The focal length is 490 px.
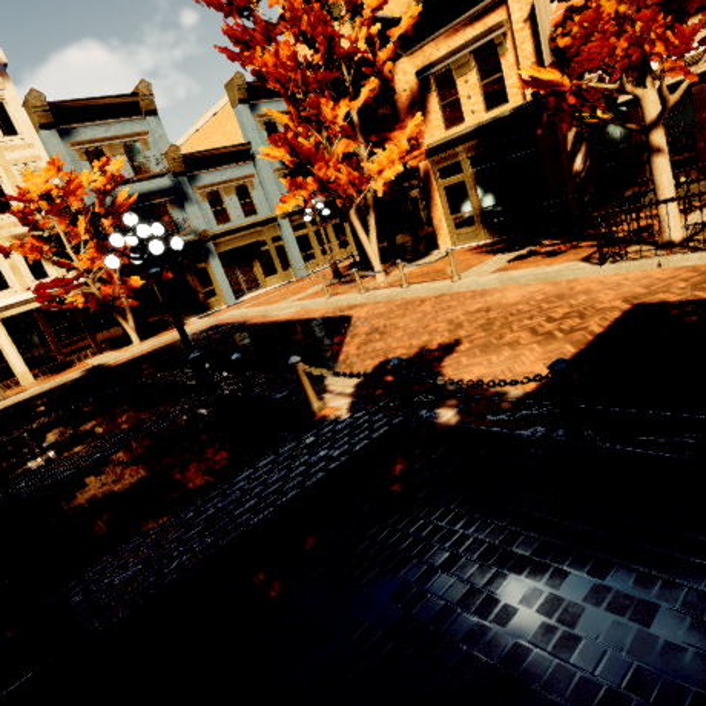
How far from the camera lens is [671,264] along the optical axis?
868cm

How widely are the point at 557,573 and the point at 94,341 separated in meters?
26.1

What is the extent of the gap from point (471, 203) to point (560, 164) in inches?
148

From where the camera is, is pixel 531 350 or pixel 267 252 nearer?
pixel 531 350

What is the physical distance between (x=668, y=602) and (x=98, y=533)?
5709 mm

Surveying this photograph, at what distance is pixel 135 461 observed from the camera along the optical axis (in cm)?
775

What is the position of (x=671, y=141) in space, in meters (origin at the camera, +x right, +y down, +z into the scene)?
(8.88, -5.85, 13.64)

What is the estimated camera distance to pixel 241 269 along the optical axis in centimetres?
3024

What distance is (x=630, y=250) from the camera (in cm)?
1018

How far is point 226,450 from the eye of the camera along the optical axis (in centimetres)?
691

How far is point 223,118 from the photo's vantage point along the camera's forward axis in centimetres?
3082

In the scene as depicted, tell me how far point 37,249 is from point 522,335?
20.2 metres

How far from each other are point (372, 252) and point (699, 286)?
11.5 metres

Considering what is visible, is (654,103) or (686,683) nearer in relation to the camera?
(686,683)

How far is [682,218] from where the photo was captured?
11694 mm

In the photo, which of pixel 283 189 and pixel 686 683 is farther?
pixel 283 189

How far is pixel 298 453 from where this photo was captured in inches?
234

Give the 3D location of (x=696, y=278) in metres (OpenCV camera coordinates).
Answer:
(5.50, -1.18, 7.69)

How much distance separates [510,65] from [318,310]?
9.83 metres

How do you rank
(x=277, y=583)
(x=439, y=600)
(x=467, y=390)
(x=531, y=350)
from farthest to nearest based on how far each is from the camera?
(x=531, y=350) > (x=467, y=390) > (x=277, y=583) > (x=439, y=600)

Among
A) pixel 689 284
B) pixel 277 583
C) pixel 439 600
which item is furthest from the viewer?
pixel 689 284

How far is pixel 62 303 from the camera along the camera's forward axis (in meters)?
24.2

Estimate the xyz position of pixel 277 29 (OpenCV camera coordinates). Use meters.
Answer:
(-2.37, -10.22, 16.44)
